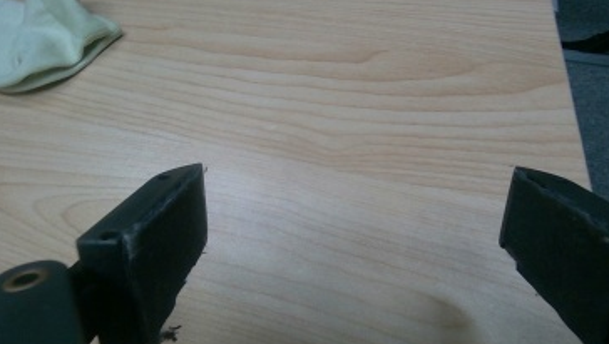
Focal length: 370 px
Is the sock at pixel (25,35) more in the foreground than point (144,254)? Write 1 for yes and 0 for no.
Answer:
0
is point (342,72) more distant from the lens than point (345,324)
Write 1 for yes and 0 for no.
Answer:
1
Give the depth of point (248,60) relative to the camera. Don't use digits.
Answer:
twenty centimetres
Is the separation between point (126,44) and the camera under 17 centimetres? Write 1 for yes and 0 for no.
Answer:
0
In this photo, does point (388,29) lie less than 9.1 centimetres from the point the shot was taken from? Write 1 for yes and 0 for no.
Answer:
0
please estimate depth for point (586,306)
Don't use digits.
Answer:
seven centimetres
